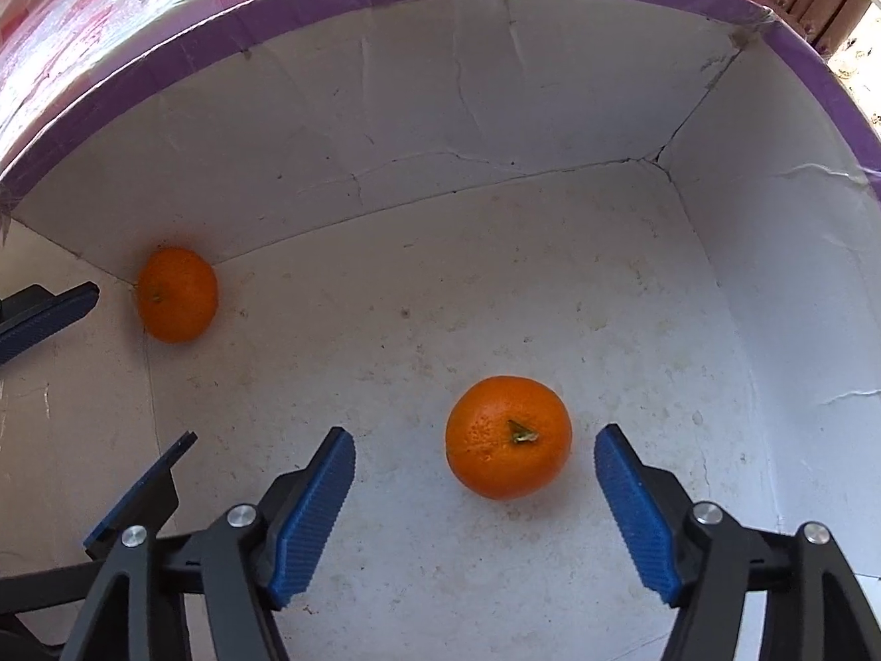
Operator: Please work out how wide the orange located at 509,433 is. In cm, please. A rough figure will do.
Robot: 4 cm, roughly.
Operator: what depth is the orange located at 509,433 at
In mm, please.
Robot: It's 126 mm away.
